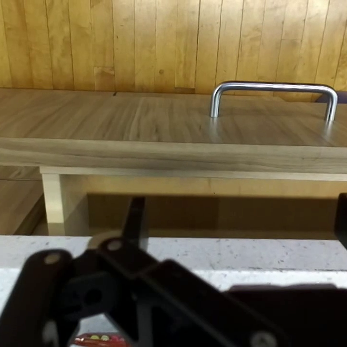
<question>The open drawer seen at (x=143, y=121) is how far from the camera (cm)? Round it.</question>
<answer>28 cm</answer>
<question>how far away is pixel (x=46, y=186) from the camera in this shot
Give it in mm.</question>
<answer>264 mm</answer>
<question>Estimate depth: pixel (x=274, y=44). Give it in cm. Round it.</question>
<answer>97 cm</answer>
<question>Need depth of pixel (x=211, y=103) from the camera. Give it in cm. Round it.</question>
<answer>30 cm</answer>
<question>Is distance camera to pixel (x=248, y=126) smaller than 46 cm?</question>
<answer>Yes</answer>
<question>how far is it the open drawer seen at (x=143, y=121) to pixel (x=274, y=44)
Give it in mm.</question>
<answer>816 mm</answer>
